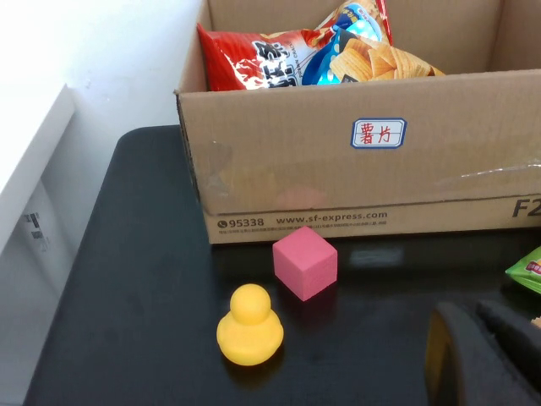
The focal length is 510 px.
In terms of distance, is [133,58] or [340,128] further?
[133,58]

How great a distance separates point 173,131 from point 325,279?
28.5 cm

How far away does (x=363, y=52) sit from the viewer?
1.264 ft

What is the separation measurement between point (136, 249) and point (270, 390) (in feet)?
0.58

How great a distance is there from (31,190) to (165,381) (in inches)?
9.52

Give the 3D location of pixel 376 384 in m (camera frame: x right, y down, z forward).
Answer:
(0.070, 0.112, 0.329)

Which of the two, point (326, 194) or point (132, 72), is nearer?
point (326, 194)

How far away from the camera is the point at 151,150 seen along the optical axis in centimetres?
55.6

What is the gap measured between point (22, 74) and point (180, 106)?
0.31 metres

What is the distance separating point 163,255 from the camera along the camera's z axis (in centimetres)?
43.1

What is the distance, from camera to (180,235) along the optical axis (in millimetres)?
449

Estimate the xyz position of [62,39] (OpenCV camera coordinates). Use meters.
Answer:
(-0.214, -0.179, 0.539)

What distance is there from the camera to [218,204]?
0.41 m

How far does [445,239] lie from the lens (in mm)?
425

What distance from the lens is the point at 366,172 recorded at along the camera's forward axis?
38.4 centimetres

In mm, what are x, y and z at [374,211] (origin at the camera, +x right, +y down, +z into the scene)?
(86, 1, 411)

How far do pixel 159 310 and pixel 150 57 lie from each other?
29.7 centimetres

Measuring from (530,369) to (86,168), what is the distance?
2.029ft

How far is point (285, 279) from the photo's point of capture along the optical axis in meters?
0.40

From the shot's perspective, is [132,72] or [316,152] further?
[132,72]

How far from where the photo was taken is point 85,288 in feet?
1.34
